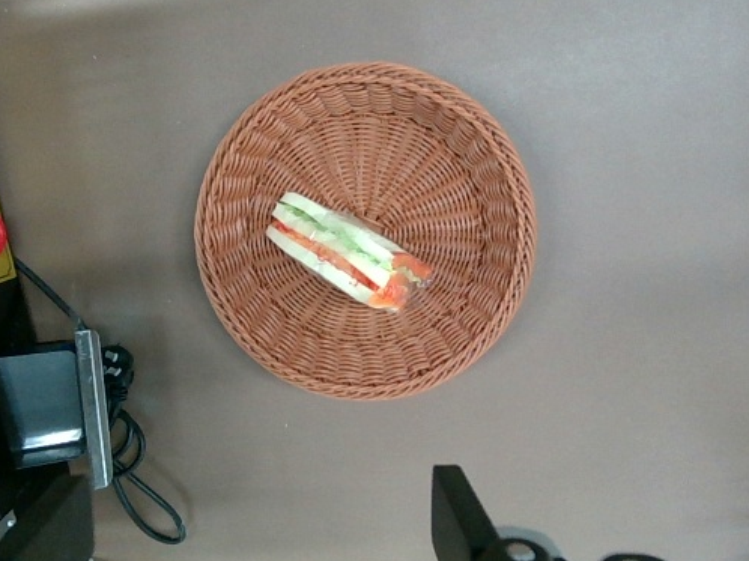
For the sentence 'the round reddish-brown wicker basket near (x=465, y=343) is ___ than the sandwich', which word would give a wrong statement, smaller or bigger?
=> smaller
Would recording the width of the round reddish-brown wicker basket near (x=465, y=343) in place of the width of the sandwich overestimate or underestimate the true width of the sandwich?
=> overestimate
